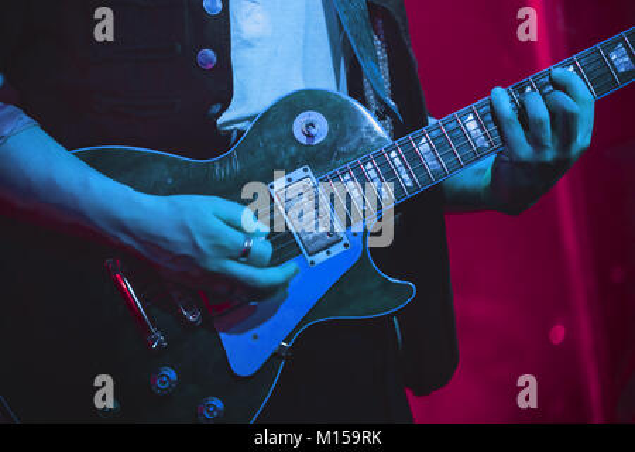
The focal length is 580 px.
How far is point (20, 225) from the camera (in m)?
0.527
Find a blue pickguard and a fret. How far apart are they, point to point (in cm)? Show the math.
Blue pickguard: at (281, 311), depth ≈ 56.0 cm
Fret: at (342, 202), depth ≈ 58.1 cm
Difference in the image plane ≈ 12.1 cm
Depth difference = 58.1 − 56.0 = 2.1 cm
Straight-line distance = √(difference in the image plane² + depth difference²) = √(12.1² + 2.1²) = 12.3 cm
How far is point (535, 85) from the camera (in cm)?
62.2
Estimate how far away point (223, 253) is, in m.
0.521
